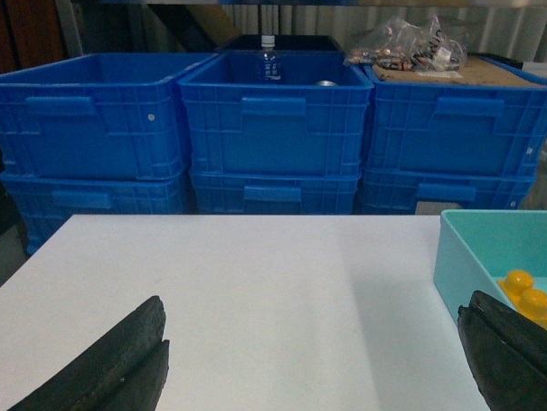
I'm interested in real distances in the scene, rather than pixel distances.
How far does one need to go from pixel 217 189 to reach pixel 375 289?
0.347 metres

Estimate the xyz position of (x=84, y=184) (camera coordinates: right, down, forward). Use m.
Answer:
(-0.321, -0.036, 0.633)

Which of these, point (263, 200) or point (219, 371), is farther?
point (263, 200)

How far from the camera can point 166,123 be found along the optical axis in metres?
0.599

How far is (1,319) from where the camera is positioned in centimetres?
43.3

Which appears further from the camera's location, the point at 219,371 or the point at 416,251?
the point at 416,251

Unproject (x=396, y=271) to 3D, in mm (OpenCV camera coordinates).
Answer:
(170, 91, 498)

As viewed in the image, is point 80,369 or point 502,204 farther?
point 502,204

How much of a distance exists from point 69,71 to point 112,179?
32.6 centimetres

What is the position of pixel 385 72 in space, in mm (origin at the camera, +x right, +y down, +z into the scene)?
(220, -259, 717)

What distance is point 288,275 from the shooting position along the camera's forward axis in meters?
0.495

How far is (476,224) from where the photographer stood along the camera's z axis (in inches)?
17.61

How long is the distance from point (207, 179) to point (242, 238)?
0.156m

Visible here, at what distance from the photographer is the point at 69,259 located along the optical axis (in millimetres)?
532

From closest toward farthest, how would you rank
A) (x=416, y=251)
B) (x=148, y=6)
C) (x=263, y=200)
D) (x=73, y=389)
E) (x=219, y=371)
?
1. (x=73, y=389)
2. (x=219, y=371)
3. (x=416, y=251)
4. (x=263, y=200)
5. (x=148, y=6)

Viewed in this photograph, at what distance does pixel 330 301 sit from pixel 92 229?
1.314 ft

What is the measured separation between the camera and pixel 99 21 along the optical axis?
1.063 metres

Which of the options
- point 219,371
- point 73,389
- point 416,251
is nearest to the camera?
point 73,389

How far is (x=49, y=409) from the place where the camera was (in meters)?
0.062

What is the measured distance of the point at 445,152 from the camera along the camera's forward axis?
25.63 inches

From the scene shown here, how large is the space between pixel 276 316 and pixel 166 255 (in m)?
0.202

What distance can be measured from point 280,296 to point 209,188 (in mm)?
296

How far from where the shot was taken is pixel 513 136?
62.2cm
